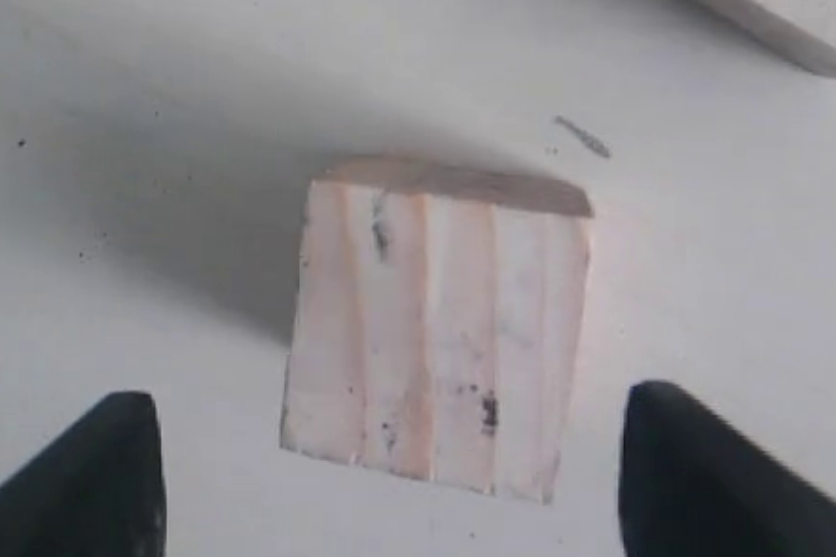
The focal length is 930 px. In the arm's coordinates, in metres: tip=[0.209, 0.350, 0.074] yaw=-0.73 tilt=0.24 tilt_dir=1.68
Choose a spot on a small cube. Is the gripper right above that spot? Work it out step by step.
Small cube: pixel (435, 345)
Going straight down, the gripper lands at: (428, 347)
Error right in the picture: about 0.001 m
Error up in the picture: about 0.001 m
Picture right, in the arm's axes = (cos(yaw), sin(yaw)) = (cos(-0.73), sin(-0.73)) = (0.745, -0.667)
Picture up, in the arm's axes = (-sin(yaw), cos(yaw)) = (0.667, 0.745)
Move = error right * picture right + error up * picture up = 0.001 * (0.745, -0.667) + 0.001 * (0.667, 0.745) = (0.001, 0.000) m
Goal = tip + move = (0.209, 0.350) + (0.001, 0.000) = (0.210, 0.350) m
Distance to move = sqrt(0.001^2 + 0.000^2) = 0.001 m
Lined up (within 0.02 m)? 0.001 < 0.02, so yes
